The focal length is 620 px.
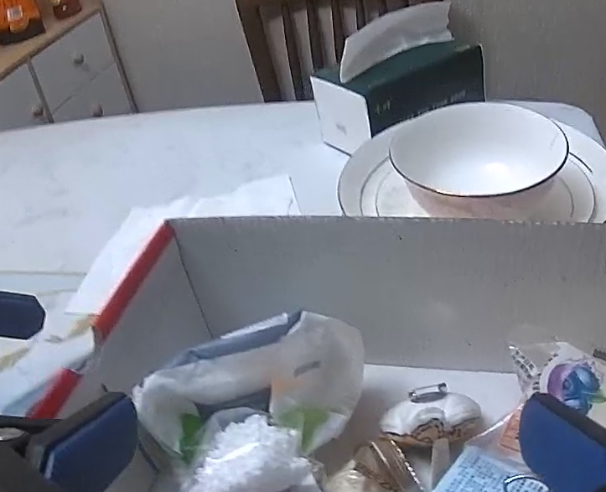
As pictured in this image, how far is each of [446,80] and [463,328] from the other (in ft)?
0.985

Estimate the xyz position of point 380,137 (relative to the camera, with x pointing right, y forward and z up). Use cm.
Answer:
(6.2, 49.0, 8.7)

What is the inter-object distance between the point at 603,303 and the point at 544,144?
0.135 metres

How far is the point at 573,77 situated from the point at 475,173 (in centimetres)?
96.8

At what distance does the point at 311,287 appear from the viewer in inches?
13.76

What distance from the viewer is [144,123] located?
753 mm

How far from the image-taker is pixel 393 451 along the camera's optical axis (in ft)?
0.978

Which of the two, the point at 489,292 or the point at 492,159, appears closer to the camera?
the point at 489,292

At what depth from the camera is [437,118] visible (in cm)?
42.5

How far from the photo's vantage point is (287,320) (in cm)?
28.4

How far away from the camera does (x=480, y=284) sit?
1.028 feet

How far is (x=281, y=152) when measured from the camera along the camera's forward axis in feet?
2.037

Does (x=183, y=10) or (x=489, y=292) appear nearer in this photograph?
(x=489, y=292)

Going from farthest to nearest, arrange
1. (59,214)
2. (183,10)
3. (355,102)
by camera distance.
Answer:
(183,10) → (59,214) → (355,102)

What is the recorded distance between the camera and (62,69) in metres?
1.254

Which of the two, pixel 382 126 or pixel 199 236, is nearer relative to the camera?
pixel 199 236

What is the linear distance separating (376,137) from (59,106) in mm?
984

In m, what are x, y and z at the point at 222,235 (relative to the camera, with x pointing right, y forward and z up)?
(-0.045, 0.346, 0.006)

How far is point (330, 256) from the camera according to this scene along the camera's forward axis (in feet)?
1.093

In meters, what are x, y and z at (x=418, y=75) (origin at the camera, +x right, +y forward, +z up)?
(0.102, 0.539, 0.152)

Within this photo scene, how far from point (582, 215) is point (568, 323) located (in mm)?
111

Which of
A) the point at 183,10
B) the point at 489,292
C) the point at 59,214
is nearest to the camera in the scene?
the point at 489,292

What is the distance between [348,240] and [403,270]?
33 millimetres
